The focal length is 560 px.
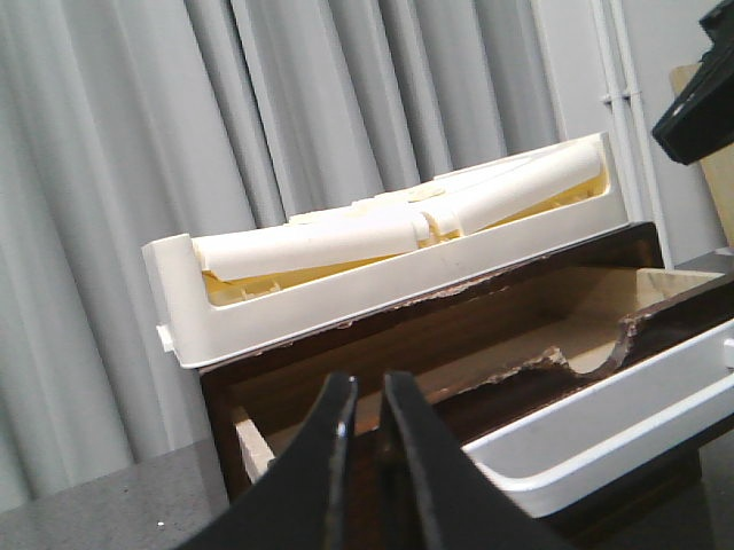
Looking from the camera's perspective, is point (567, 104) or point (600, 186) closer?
point (600, 186)

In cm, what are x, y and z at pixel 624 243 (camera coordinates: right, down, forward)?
(18.7, -0.6, 41.5)

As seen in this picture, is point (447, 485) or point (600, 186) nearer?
point (447, 485)

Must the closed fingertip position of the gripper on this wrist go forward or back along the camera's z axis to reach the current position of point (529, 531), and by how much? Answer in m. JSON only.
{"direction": "back", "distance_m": 0.052}

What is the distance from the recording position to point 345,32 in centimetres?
91.7

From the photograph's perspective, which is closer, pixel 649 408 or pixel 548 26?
pixel 649 408

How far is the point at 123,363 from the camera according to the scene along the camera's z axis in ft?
2.619

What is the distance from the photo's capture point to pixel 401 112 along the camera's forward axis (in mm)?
942

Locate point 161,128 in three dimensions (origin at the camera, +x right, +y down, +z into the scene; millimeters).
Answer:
(-296, -176, 814)

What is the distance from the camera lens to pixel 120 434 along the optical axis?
791 millimetres

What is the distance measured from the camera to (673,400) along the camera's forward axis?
0.270 m

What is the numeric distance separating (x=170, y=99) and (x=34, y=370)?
407 mm

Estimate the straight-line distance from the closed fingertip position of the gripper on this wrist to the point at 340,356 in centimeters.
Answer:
22.2

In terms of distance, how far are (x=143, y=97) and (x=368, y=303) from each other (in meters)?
0.622

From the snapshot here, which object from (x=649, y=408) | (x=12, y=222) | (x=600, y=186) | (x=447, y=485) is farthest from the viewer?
(x=12, y=222)

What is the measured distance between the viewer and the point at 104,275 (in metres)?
0.786

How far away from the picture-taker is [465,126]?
3.367 ft

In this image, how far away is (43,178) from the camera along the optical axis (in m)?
0.758

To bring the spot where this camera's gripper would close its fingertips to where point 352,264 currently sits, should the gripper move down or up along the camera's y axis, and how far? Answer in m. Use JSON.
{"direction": "up", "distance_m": 0.026}

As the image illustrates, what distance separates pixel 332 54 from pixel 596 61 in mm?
557

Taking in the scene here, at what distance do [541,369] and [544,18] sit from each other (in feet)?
3.216

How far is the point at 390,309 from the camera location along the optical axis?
0.337 meters

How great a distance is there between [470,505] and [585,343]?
40.4 cm

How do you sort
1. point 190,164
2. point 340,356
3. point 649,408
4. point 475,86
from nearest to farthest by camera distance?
point 649,408 < point 340,356 < point 190,164 < point 475,86

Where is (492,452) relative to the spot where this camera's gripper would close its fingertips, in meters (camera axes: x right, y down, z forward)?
(0.051, 0.048, 0.115)

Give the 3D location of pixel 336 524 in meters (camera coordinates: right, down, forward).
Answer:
(-0.004, 0.031, 0.065)

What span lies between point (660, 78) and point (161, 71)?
976 millimetres
